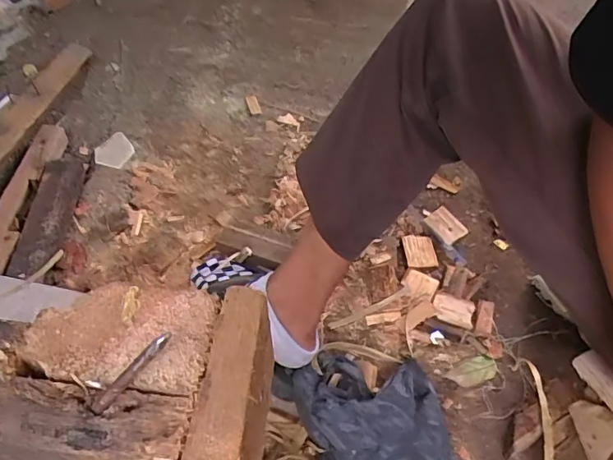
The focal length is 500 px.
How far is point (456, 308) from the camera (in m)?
0.81
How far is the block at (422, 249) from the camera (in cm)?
88.5
